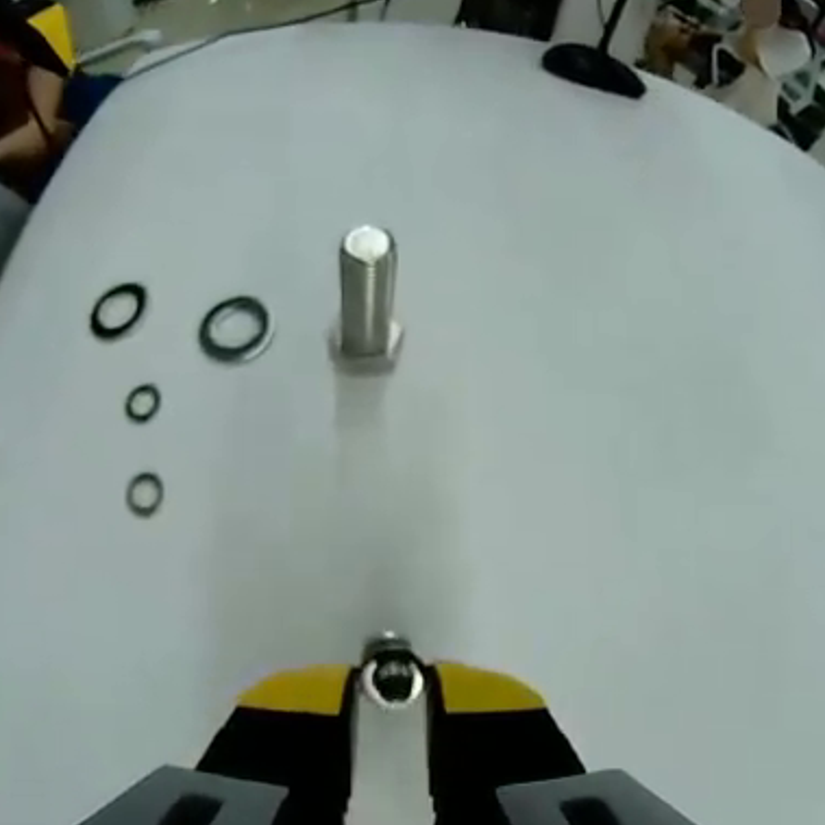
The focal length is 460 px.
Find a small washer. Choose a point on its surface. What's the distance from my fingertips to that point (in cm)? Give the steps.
Where the fingertips would meet: at (389, 676), depth ≈ 12.5 cm
Small washer: at (231, 355), depth ≈ 19.6 cm
Forward = object depth - fingertip depth = 19.6 - 12.5 = 7.1 cm
Right of the fingertips ≈ -6.8 cm
Down from the fingertips ≈ -11.1 cm
Straight-line distance = √(forward² + right² + down²) = √(7.1² + (-6.8)² + (-11.1)²) = 14.8 cm
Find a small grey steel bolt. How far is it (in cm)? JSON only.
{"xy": [366, 336], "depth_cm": 17.5}
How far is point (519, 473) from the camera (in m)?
0.18
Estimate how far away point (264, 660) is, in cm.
16.0
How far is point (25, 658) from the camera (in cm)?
15.3
